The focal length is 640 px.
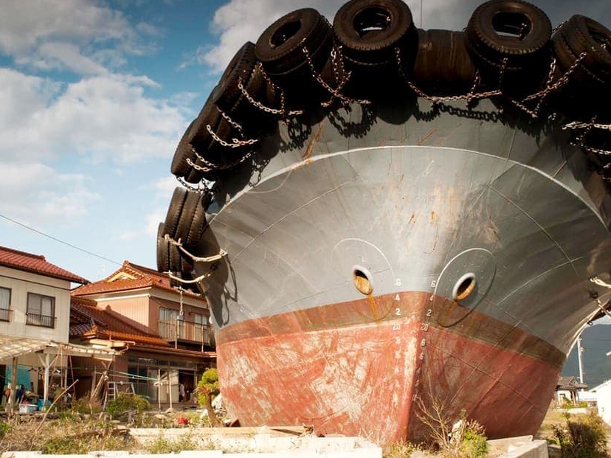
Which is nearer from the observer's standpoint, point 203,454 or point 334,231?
point 203,454

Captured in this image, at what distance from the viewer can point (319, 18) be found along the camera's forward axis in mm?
7902

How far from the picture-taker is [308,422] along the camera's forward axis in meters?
9.07

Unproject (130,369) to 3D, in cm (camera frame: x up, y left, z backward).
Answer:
(-595, 744, -2703)

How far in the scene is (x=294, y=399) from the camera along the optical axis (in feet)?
30.3

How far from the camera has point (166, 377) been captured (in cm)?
2870

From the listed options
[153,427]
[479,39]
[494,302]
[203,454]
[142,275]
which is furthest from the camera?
[142,275]

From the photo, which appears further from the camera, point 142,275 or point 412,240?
point 142,275

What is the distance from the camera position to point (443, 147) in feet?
26.4

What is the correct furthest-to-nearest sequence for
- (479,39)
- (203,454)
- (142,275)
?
(142,275) > (479,39) > (203,454)

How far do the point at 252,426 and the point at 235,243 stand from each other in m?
3.04

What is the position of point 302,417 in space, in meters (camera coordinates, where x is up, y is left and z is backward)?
(-2.69, 0.05, -9.16)

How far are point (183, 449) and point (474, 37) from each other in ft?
19.8

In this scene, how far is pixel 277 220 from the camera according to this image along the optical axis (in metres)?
9.02

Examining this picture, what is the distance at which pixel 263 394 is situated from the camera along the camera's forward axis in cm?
978

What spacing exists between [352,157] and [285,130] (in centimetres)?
101

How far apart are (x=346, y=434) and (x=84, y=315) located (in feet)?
72.0

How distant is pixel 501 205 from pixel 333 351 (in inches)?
116

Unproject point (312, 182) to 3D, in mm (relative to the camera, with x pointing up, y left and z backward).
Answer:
(620, -92, -8525)

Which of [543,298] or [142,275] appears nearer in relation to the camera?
[543,298]

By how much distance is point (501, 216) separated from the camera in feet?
27.5

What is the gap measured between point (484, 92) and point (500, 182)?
46.7 inches

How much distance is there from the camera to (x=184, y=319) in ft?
105
